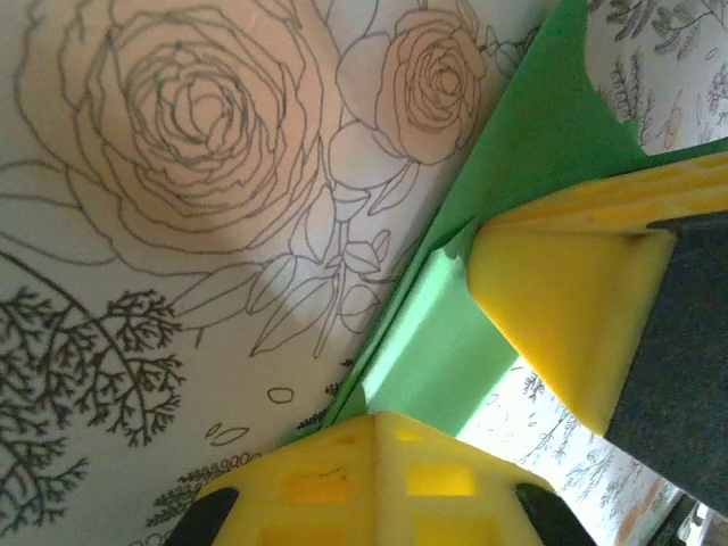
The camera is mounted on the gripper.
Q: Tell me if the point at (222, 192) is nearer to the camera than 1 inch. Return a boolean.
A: false
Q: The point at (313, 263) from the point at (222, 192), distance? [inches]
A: 0.8 inches
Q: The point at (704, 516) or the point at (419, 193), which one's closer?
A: the point at (419, 193)
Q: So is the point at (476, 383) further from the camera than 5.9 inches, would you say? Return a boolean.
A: false
